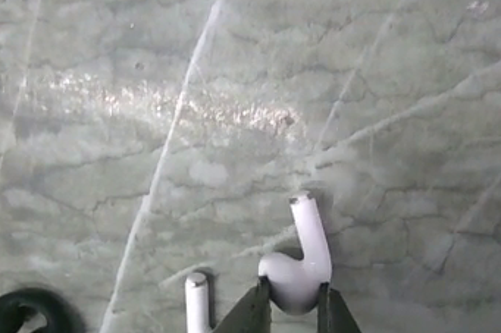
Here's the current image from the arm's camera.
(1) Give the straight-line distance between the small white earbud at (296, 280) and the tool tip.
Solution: About 0.2 inches.
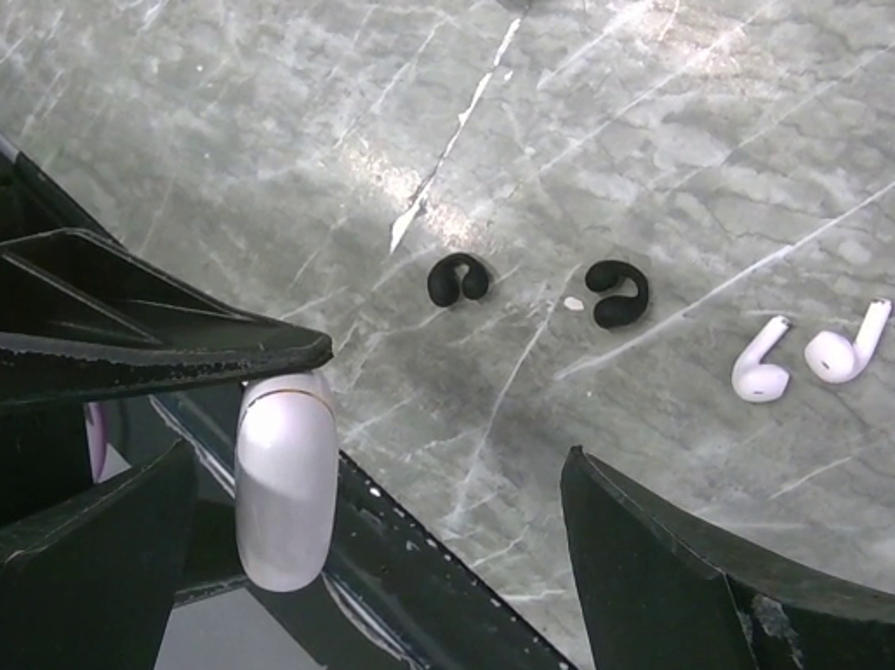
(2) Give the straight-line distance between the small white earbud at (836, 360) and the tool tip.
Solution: About 6.8 inches.
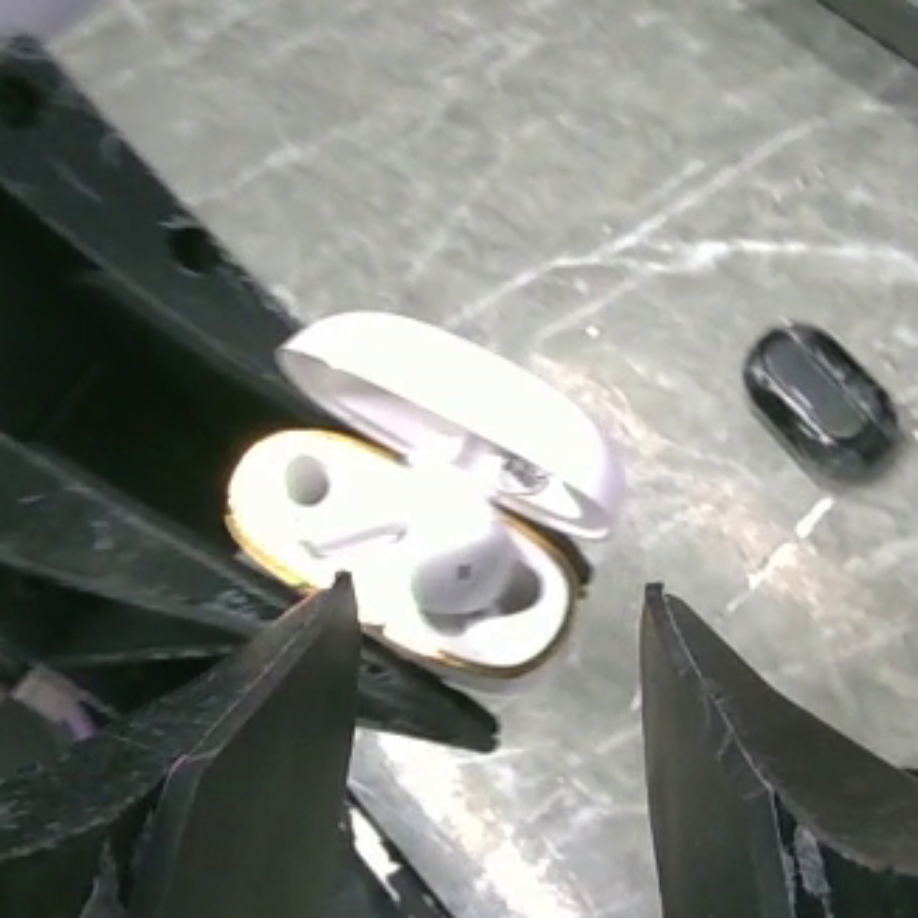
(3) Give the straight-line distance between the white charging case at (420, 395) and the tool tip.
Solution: About 1.3 inches.
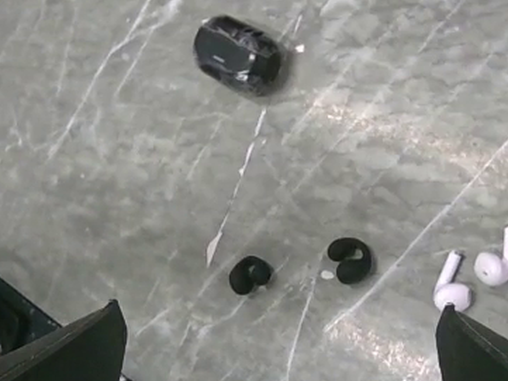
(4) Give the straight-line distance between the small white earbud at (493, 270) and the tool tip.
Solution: About 6.2 inches.
